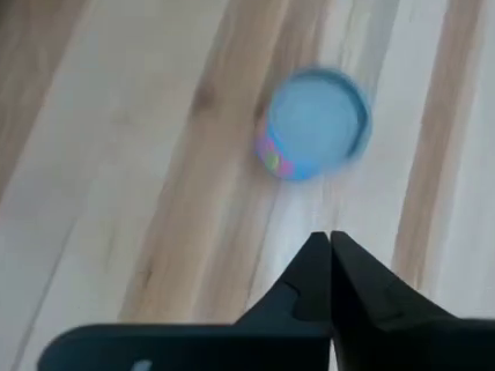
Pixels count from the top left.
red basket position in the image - no red basket in this image
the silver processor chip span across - not in this picture
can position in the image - (312, 124)
